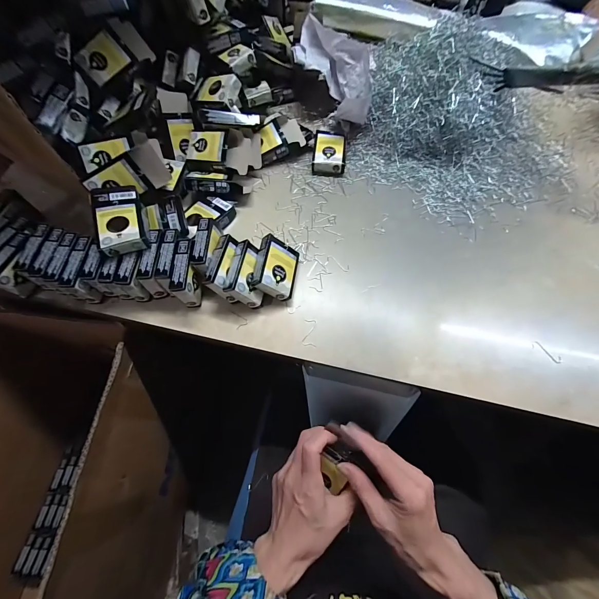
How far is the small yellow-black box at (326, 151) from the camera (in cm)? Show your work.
Endpoints: (328, 133), (328, 176)
Actual span ~ 7.4 cm
Span in pixels = 176 - 133 = 43 px
Focal length ~ 290 px
Distance = focal length * actual span / span in pixels = 290 * 7.4 / 43 = 49.9 cm
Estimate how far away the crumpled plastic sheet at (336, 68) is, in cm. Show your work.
Endpoints: (309, 12), (362, 124)
Actual span ~ 21.1 cm
Span in pixels = sqrt((362 - 309)**2 + (124 - 12)**2) = 124 px
Distance = focal length * actual span / span in pixels = 290 * 21.1 / 124 = 49.3 cm
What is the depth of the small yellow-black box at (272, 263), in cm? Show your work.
Endpoints: (283, 242), (269, 295)
Actual span ~ 7.3 cm
Span in pixels = sqrt((283 - 269)**2 + (295 - 242)**2) = 55 px
Distance = focal length * actual span / span in pixels = 290 * 7.3 / 55 = 38.5 cm
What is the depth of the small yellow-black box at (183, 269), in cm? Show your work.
Endpoints: (179, 240), (193, 307)
Actual span ~ 9.1 cm
Span in pixels = sqrt((193 - 179)**2 + (307 - 240)**2) = 68 px
Distance = focal length * actual span / span in pixels = 290 * 9.1 / 68 = 38.8 cm
